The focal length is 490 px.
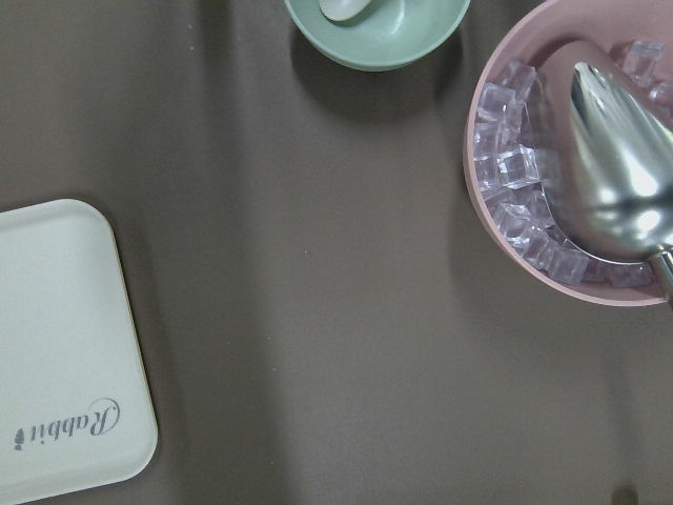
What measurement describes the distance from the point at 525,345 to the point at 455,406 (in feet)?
0.24

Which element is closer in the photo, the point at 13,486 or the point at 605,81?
the point at 605,81

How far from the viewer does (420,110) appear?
0.39m

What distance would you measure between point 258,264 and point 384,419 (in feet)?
0.52

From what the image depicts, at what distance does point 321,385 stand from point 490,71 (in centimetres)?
26.0

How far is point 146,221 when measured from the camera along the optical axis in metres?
0.39

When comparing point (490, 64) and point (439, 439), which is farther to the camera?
point (439, 439)

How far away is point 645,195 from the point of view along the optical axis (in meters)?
0.29

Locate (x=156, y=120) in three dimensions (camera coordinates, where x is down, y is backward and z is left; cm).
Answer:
(-10.4, -38.6, 14.4)

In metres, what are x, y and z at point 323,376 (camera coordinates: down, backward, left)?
(0.100, -0.389, 0.012)

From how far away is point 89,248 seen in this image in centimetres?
38.4

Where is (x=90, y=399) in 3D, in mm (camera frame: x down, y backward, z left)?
(117, -384, 195)

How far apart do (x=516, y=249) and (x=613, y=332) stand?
13.9 cm

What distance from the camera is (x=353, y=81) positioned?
38.9 cm

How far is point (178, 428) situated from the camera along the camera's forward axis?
38.7 centimetres

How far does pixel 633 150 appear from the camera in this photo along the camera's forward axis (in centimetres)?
29.6

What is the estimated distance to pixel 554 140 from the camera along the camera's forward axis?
1.068ft

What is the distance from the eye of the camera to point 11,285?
1.257 feet

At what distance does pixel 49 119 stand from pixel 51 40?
6.3cm

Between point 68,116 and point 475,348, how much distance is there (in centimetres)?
37.3
